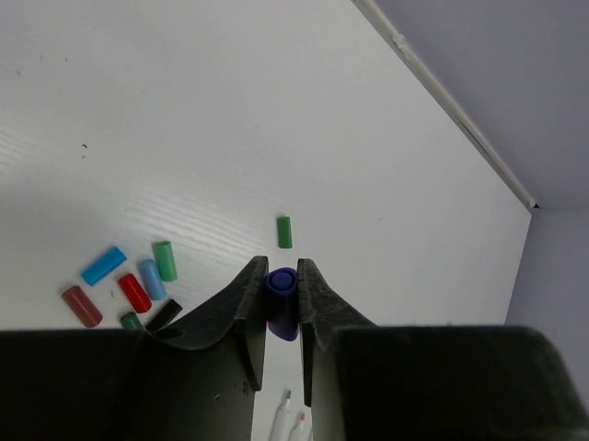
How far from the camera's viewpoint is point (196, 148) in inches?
11.53

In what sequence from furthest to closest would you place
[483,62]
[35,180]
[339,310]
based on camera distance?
[483,62]
[35,180]
[339,310]

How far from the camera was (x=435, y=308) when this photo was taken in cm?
54.1

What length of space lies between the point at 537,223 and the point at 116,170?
0.833 m

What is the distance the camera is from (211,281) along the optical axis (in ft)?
1.021

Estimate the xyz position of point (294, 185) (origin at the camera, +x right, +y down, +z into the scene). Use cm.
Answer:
(-0.3, -4.0, 35.8)

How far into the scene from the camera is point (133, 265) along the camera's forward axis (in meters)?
0.271

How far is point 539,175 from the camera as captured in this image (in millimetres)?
652

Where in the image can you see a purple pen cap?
(282,292)

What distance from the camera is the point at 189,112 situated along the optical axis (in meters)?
0.287

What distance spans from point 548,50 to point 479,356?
481 millimetres

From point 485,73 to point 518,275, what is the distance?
48.7 cm

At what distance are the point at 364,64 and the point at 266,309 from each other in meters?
0.360

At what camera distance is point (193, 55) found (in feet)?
0.934

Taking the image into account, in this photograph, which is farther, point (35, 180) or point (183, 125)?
point (183, 125)

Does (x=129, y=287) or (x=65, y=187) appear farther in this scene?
(x=129, y=287)

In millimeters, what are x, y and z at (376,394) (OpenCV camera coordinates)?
(7, 14, 30)

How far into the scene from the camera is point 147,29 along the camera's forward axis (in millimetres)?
262
